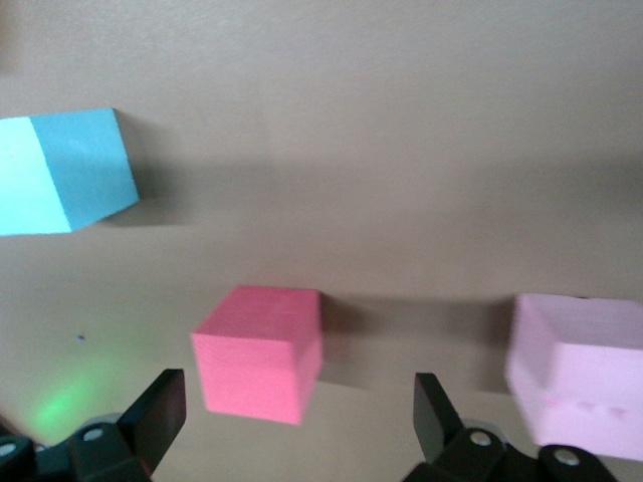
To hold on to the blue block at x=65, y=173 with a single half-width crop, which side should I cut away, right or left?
Right.

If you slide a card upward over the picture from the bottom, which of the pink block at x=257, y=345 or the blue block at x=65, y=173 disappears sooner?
The pink block.

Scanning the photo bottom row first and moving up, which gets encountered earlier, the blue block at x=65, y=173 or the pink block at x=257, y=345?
The pink block.

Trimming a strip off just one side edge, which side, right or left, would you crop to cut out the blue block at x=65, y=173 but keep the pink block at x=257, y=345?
Left.

